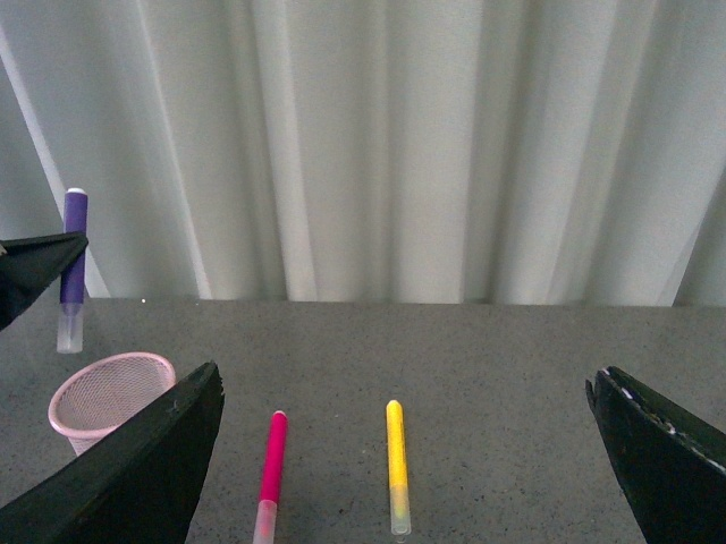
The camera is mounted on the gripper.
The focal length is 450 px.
Suppose a leash fixed at the camera lets a toy go as far as the yellow pen at (394, 410) at most. Could the toy get to the purple pen at (76, 198)?
A) yes
B) no
A
To pass between the pink pen at (278, 425) and the purple pen at (76, 198) without going around either, which side of the pink pen at (278, 425) should the fingers skim past, right or left?
A) right
B) left
B
Is the gripper's horizontal pixel coordinate smaller or larger than the pink pen at (278, 425)'s, when x is measured from the left edge of the camera image?
A) larger
B) smaller
A
If this photo were printed on thin paper and held up to a light, would the purple pen at (76, 198) look to the right or left of the yellow pen at (394, 410) when seen from the front?
A) right
B) left
B
If objects were handed over in order from the top of the image to the bottom, which of the yellow pen at (394, 410) or the purple pen at (76, 198) would be handed over first?
A) the yellow pen
B) the purple pen
B
If a function returns true when its first argument is farther from the camera, does `check(the yellow pen at (394, 410), the purple pen at (76, 198))` return true?
A) yes
B) no
A
